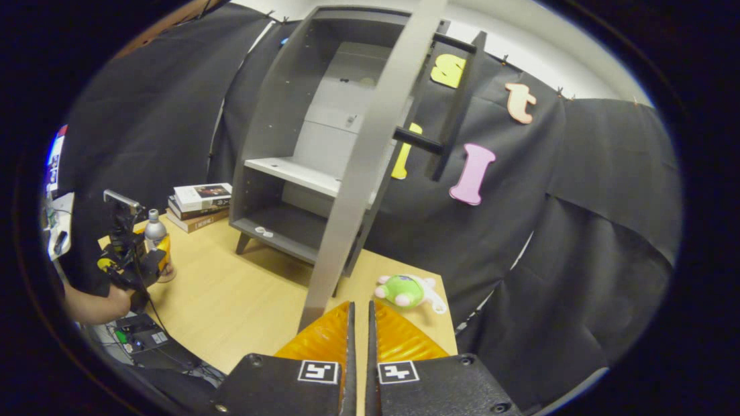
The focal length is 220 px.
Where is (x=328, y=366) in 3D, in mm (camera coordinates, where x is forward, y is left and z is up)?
(58, 15, -66)

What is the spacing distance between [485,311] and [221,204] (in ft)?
4.68

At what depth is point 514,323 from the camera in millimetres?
770

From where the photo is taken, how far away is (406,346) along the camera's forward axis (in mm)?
79

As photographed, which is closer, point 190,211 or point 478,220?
point 190,211

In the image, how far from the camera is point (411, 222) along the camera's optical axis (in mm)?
952

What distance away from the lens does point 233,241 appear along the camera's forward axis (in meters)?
0.58

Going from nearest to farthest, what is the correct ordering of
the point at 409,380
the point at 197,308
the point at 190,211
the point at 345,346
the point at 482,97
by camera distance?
the point at 409,380
the point at 345,346
the point at 197,308
the point at 190,211
the point at 482,97

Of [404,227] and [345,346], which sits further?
[404,227]

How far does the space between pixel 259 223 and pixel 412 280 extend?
46.6 centimetres

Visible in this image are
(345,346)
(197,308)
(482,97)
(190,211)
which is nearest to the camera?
(345,346)

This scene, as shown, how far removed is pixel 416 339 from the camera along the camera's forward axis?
0.08 m

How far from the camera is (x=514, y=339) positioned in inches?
28.02

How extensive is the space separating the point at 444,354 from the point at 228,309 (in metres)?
0.48

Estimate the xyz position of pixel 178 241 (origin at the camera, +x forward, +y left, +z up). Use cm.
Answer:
(45.2, 58.4, -10.4)

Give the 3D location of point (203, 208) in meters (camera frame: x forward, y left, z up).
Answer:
(0.522, 0.514, 0.008)

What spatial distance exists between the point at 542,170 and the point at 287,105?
3.702ft

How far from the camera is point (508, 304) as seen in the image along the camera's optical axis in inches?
34.06

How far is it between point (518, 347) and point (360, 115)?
4.443ft

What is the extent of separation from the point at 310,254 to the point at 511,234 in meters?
0.95

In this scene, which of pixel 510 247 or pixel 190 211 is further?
pixel 510 247

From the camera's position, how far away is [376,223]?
3.151 ft

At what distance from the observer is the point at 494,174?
86.7cm
